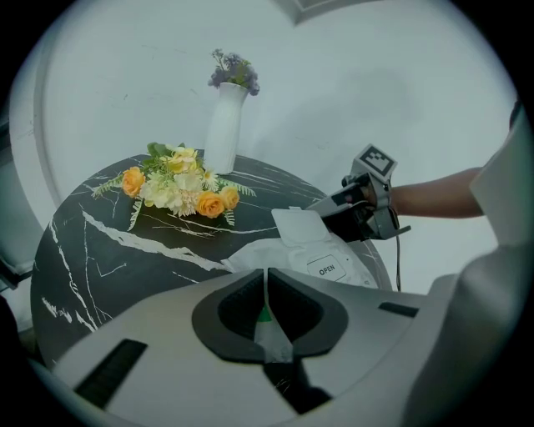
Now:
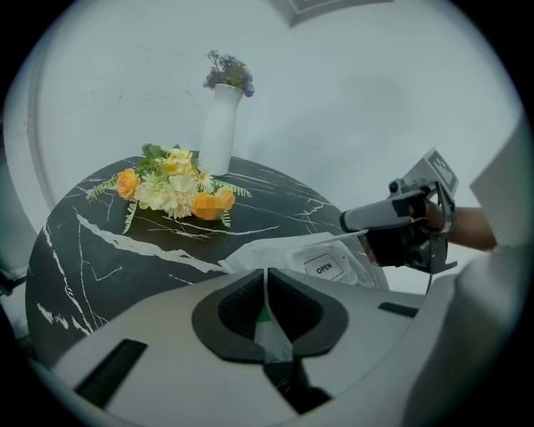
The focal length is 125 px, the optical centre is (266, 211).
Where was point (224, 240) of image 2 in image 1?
[227, 239]
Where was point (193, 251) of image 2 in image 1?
[197, 249]
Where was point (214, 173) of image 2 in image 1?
[218, 171]
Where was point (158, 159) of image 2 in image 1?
[163, 158]
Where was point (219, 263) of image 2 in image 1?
[222, 261]
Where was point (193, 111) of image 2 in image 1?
[199, 109]
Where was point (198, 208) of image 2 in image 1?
[202, 207]
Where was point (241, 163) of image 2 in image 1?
[246, 162]
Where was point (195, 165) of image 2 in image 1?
[200, 164]
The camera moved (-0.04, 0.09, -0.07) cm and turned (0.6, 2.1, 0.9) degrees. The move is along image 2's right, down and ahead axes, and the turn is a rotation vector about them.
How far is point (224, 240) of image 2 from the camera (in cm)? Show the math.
Match in image 1: (227, 239)
Lens distortion: small
Corrected for the turn = (227, 239) rotated by (-0.6, -2.1, -0.9) degrees = (222, 241)
Parallax in x = 222 − 224 = -2 px, too small to triangulate
Depth by eye ≈ 17.7 cm
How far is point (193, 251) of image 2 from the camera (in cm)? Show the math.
Match in image 1: (197, 249)
Lens distortion: too large to triangulate
Depth by eye ≈ 14.5 cm
